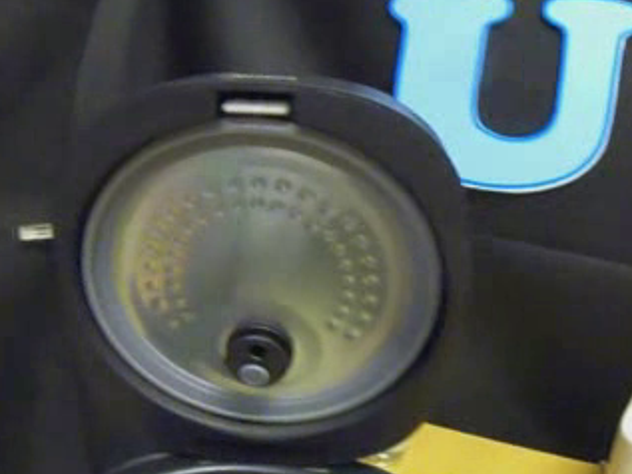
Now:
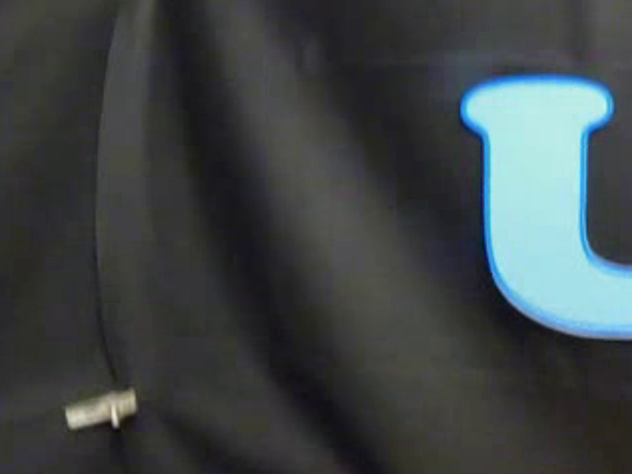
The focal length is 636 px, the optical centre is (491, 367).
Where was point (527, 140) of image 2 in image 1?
[438, 30]
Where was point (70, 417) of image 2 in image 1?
[22, 233]
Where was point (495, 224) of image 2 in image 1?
[402, 93]
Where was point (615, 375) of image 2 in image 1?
[484, 227]
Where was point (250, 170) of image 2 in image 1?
[213, 44]
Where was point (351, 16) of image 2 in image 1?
out of view
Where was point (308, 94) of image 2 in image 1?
out of view
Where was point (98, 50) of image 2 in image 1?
out of view
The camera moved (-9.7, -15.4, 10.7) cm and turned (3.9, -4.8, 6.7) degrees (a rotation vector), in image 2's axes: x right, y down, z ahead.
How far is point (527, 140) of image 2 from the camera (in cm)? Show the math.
Match in image 1: (438, 30)
Lens distortion: too large to triangulate
Depth ≈ 62.3 cm
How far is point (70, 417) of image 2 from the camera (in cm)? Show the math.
Match in image 1: (22, 233)
Lens distortion: too large to triangulate
Depth ≈ 68.0 cm
